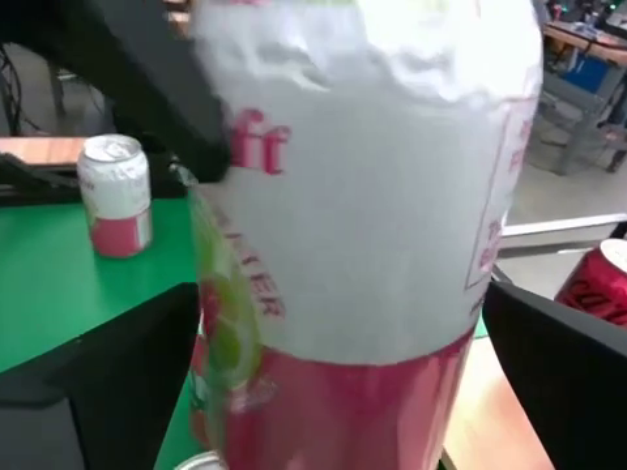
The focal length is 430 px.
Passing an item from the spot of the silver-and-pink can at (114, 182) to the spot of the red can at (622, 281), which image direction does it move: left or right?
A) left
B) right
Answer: B
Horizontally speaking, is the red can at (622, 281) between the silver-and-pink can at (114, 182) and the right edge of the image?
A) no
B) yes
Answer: B
